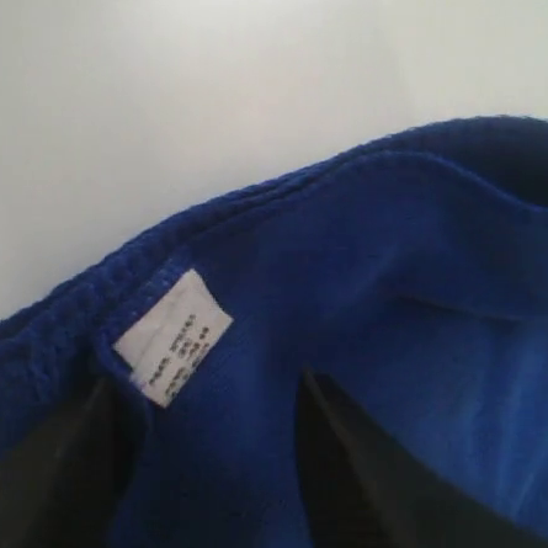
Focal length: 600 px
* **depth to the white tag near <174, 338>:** 131 millimetres
